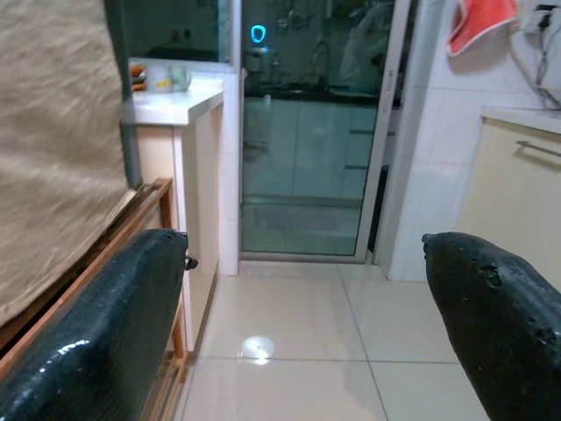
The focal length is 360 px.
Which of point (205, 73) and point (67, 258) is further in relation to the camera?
point (205, 73)

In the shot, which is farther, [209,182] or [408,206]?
[408,206]

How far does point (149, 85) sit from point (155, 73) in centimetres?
3.9

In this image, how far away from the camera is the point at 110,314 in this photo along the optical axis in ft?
0.203

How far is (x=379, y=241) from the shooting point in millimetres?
1545

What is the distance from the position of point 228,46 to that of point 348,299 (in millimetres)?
1020

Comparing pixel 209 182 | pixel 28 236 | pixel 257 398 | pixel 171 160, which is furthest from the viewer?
pixel 209 182

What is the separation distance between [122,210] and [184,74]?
0.643 m

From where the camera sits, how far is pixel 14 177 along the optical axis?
342 mm

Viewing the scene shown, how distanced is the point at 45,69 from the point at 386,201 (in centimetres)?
131.7

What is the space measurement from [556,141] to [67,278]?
116.5 centimetres

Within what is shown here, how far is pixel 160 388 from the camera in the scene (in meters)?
0.940

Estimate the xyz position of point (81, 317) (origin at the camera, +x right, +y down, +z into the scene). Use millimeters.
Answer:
(-34, 19, 61)

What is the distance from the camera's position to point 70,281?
0.446 m

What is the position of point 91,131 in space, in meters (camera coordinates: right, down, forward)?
(-0.252, -0.101, 0.477)

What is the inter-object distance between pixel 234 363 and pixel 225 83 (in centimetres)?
89.1

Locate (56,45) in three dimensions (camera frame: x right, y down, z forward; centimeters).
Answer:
(-24.9, -18.0, 39.7)

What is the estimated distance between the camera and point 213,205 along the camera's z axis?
1207mm

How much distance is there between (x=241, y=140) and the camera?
1.327 m

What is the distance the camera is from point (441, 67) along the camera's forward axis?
3.886 ft

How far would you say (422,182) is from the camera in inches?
51.97

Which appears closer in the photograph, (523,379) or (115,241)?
(523,379)

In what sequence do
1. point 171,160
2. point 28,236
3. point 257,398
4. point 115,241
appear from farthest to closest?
1. point 257,398
2. point 171,160
3. point 115,241
4. point 28,236
